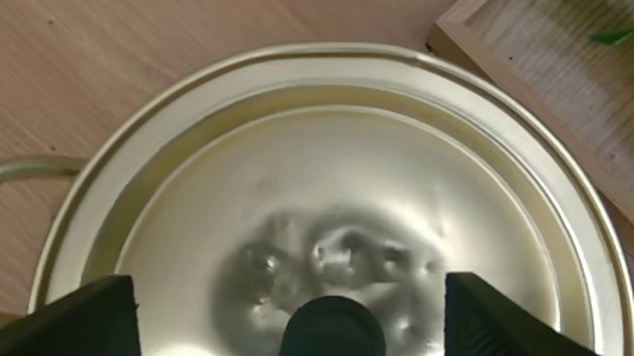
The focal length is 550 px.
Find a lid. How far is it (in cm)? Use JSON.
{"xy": [299, 175], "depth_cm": 15.9}
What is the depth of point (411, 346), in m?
0.15
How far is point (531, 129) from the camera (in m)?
0.16
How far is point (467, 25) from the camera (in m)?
0.23
